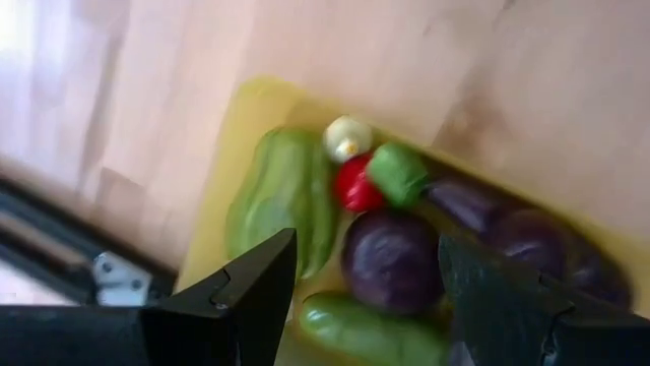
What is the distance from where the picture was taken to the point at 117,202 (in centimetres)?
28.3

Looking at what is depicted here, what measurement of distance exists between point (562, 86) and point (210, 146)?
233mm

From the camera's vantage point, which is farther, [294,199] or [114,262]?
[114,262]

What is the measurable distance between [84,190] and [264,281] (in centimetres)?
29.3

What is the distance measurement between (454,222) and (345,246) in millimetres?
63

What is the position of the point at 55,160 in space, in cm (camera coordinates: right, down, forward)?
(-24.1, -2.3, 28.7)

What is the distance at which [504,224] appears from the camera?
0.488ft

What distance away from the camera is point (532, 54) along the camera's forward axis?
18.6 centimetres

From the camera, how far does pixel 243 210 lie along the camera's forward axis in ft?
0.63

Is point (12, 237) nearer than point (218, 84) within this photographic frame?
No

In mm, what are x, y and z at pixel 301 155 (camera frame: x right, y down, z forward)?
(-16, -18, 192)

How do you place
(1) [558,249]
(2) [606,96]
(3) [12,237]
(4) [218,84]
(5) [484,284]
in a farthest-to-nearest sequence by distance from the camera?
(3) [12,237]
(4) [218,84]
(2) [606,96]
(1) [558,249]
(5) [484,284]

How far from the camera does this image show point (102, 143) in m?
0.27

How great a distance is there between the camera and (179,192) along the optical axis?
0.871ft

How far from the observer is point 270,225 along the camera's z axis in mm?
188

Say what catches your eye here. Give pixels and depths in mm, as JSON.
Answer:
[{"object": "round purple eggplant", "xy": [391, 258], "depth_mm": 178}, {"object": "long eggplant", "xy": [508, 234], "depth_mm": 145}, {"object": "cucumber", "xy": [366, 330], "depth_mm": 203}, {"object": "yellow basket", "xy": [229, 153], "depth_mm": 246}, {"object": "green pepper", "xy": [279, 198], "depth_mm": 188}]

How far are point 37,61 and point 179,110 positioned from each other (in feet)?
0.44

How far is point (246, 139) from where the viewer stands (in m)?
0.24
